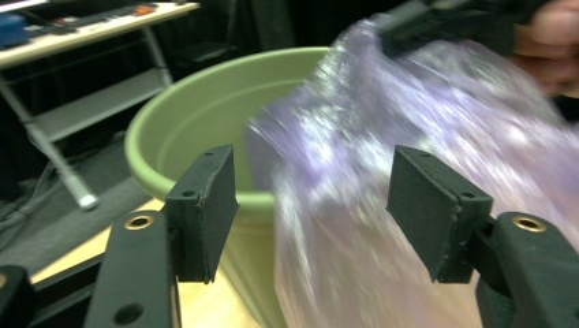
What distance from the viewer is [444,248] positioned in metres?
0.073

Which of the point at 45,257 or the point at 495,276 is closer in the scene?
the point at 495,276

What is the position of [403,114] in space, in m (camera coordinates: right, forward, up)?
(0.060, 0.157, 0.027)

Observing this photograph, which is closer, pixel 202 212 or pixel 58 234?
pixel 202 212

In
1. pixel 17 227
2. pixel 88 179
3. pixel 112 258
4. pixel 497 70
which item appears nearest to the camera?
pixel 112 258

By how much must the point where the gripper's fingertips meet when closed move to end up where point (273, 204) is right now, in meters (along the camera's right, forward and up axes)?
(-0.017, 0.018, -0.016)

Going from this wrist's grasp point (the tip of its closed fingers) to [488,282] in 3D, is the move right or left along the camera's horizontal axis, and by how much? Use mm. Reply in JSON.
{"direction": "right", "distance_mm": 34}

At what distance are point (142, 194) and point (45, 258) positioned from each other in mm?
458

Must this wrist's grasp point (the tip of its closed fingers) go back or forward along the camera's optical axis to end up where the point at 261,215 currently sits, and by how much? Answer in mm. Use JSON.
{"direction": "forward", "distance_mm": 19}

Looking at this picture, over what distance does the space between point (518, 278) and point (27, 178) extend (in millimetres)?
2205

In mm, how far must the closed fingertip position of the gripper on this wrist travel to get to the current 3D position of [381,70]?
94

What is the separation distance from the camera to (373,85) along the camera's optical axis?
169 millimetres

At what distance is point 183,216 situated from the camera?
0.246ft

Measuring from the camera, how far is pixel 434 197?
0.249ft

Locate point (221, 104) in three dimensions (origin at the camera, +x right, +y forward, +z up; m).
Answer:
(-0.067, 0.293, 0.059)

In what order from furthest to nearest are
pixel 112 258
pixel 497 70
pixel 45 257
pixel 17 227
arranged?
pixel 17 227 → pixel 45 257 → pixel 497 70 → pixel 112 258

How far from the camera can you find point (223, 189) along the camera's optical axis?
0.093 meters

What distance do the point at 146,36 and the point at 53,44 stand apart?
2.199ft

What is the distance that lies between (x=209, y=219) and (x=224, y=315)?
0.255 m

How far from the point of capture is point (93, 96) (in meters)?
1.680

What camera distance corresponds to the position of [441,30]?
169 millimetres

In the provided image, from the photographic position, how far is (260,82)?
30.9cm

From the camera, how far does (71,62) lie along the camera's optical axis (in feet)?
5.380

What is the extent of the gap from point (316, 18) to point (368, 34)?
1.320 metres

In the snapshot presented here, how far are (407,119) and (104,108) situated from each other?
6.452 feet

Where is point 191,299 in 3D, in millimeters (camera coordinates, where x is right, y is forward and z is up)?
(-103, 310, -143)

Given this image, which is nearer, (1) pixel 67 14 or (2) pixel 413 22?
(2) pixel 413 22
